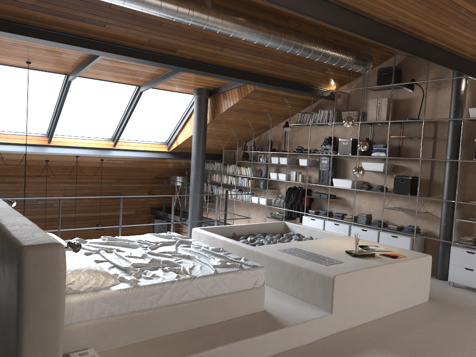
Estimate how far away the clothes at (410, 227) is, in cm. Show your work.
Edges: (403, 227), (419, 227)
True size ~ 24.4 cm
Size in the image = 419 - 403 = 16 px
Focal length ~ 410 px
Distance = focal length * true size / size in the image = 410 * 24.4 / 16 = 625.2 cm
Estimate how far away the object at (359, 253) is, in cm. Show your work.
Edges: (346, 252), (375, 253)
True size ~ 34.2 cm
Size in the image = sqrt((375 - 346)**2 + (253 - 252)**2) = 29 px
Distance = focal length * true size / size in the image = 410 * 34.2 / 29 = 483.5 cm
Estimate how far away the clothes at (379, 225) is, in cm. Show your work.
Edges: (371, 224), (387, 225)
True size ~ 28.1 cm
Size in the image = sqrt((387 - 371)**2 + (225 - 224)**2) = 16 px
Distance = focal length * true size / size in the image = 410 * 28.1 / 16 = 720.1 cm
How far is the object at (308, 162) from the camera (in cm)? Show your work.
Edges: (299, 162), (316, 163)
True size ~ 34.6 cm
Size in the image = sqrt((316 - 299)**2 + (163 - 162)**2) = 17 px
Distance = focal length * true size / size in the image = 410 * 34.6 / 17 = 834.5 cm
